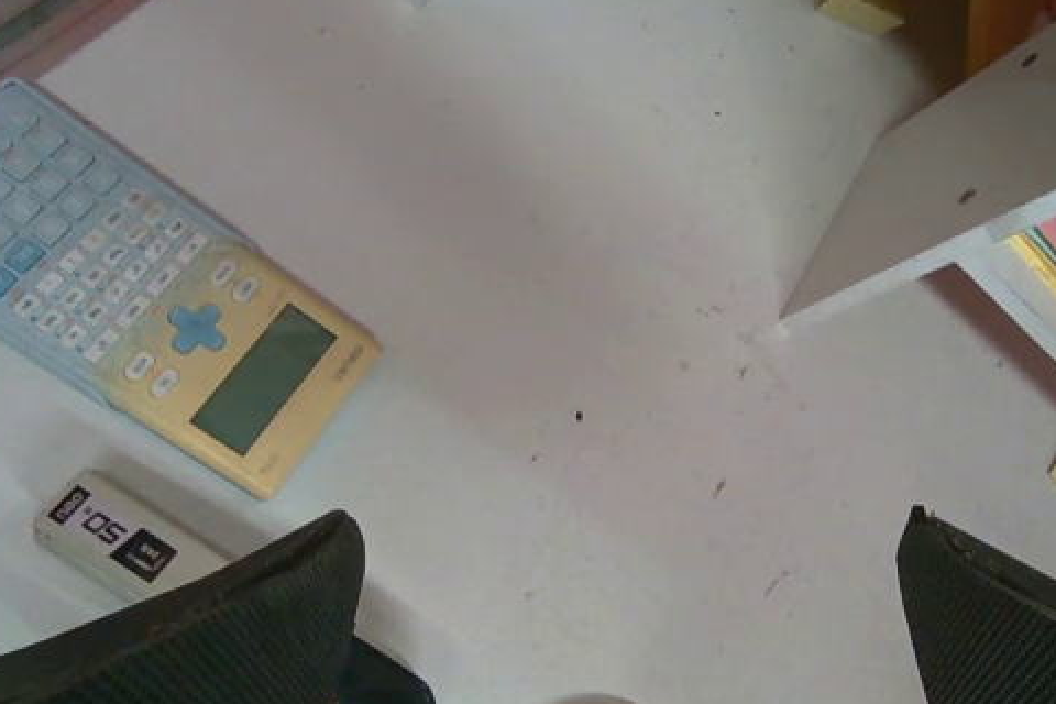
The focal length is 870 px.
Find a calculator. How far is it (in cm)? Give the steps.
Position in the image: (73, 251)
Endpoints: (64, 380), (192, 201)
Size in pixels = √((192 − 64)² + (380 − 201)²) = 220 px
Real size ≈ 8.1 cm
Depth = focal length × real size / size in pixels = 870 × 8.1 / 220 = 32.0 cm
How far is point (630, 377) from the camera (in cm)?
41.8
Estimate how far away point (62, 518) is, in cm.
27.8
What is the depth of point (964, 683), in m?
0.12
